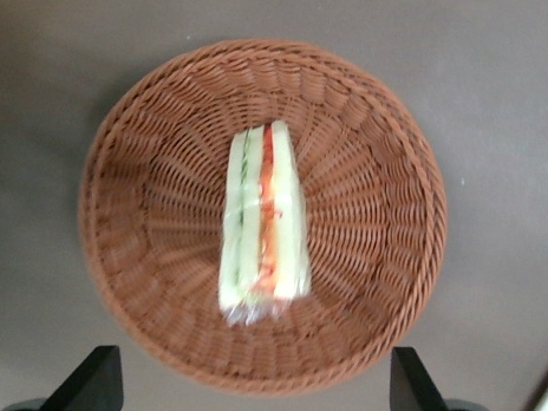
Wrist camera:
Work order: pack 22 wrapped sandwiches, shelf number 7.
I want the one farther from the camera, the surface at column 40, row 410 or the sandwich near column 261, row 228. Answer: sandwich near column 261, row 228
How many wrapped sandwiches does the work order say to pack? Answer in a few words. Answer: 22 wrapped sandwiches
From this vantage point, how far off is the basket near column 385, row 306? Measure in centimeters. Number only. Answer: 38
Work out which of the surface at column 221, row 288 and the surface at column 56, row 168 is closer to the camera. Answer: surface at column 221, row 288
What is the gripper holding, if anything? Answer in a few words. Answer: It is holding nothing.
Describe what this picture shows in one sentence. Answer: A plastic-wrapped sandwich lies in a round brown woven basket on a grey surface, with two dark gripper fingers at the bottom edge.
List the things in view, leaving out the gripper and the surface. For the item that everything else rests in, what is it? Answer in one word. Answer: Basket
What distance is the surface at column 164, row 332 from the camera at? Measure in centimeters. Number only. Answer: 41
